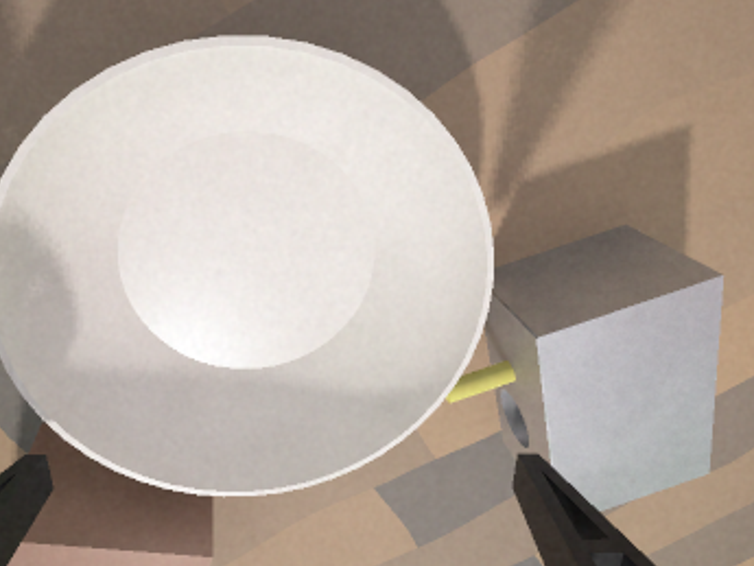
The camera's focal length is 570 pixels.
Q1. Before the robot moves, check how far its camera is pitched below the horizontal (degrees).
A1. 61 deg

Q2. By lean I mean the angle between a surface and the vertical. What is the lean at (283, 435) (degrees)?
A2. 35 deg

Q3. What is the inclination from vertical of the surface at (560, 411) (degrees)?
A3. 90 deg

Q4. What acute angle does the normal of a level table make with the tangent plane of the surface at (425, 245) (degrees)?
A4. 41 deg

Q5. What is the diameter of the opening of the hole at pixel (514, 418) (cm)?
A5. 2.0 centimetres

